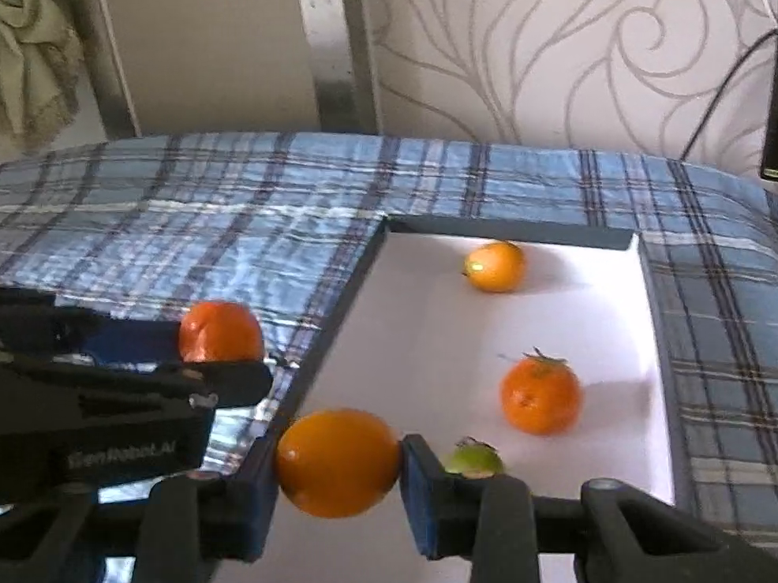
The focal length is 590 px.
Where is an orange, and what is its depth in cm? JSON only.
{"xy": [335, 457], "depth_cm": 12.6}
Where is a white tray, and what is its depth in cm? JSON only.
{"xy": [424, 347], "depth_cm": 33.1}
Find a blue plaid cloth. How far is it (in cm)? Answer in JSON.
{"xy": [138, 226], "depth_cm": 51.9}
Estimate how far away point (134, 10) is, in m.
0.649
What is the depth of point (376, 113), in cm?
68.3
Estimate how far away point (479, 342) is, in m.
0.327
